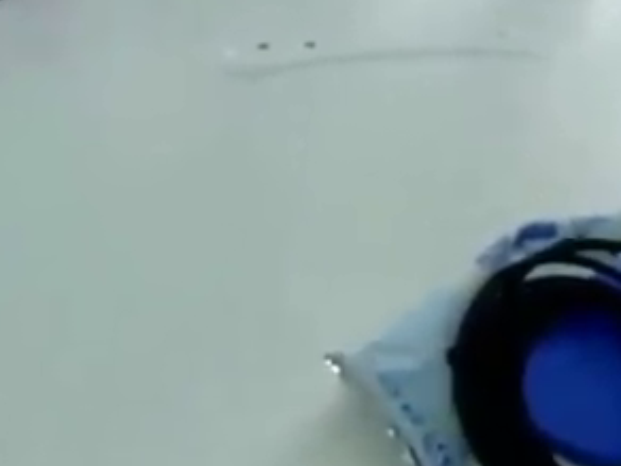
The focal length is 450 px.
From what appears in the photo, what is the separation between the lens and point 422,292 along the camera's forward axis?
16.5 centimetres

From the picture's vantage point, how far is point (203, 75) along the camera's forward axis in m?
0.281

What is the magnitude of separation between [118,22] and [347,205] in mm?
337

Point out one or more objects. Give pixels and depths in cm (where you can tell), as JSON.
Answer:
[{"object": "round white table", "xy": [58, 256], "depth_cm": 17.6}, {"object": "coiled black cable", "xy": [590, 392]}]

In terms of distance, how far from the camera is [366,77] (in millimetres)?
284

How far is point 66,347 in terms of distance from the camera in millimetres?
147

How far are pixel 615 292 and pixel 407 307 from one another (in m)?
0.084

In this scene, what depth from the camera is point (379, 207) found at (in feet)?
0.645

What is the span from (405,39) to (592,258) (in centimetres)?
25.0

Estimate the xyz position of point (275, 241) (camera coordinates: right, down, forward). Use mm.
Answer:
(-14, 3, 181)

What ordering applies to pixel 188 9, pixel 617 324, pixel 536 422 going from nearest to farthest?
pixel 536 422
pixel 617 324
pixel 188 9

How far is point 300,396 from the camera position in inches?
5.34

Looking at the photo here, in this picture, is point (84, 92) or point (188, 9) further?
point (188, 9)

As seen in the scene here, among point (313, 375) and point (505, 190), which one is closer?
point (313, 375)

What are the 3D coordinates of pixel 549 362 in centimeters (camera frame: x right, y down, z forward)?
(8.0, 4.3, 13.3)

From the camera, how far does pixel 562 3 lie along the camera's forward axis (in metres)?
0.569

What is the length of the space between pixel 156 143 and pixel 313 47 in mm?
145

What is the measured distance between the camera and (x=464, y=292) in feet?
0.494
